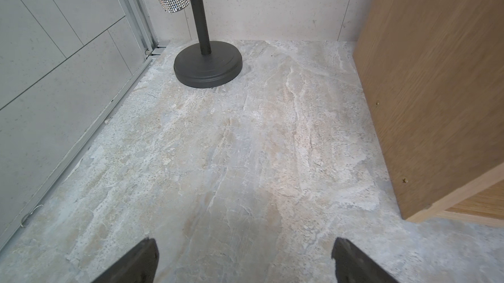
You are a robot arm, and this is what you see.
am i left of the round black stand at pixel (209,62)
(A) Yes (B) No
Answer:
B
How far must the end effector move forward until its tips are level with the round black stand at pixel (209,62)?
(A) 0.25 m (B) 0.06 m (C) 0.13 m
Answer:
A
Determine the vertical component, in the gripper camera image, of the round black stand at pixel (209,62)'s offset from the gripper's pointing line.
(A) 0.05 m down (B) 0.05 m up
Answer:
B
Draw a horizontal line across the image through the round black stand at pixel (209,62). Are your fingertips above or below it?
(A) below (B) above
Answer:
A
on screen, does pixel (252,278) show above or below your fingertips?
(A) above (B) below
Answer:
B
